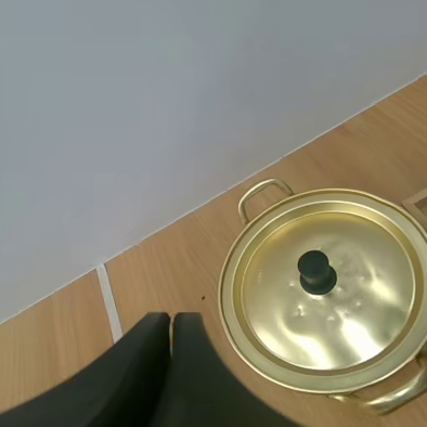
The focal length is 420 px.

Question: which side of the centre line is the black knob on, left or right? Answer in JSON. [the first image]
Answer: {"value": "right"}

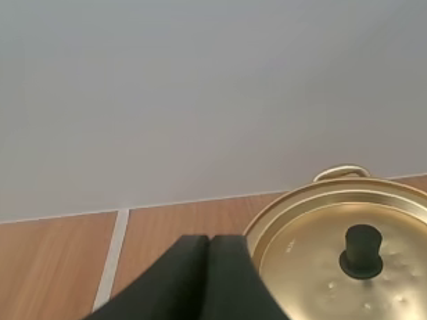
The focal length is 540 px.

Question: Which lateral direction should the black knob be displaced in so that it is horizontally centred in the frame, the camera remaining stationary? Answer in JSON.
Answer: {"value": "left"}

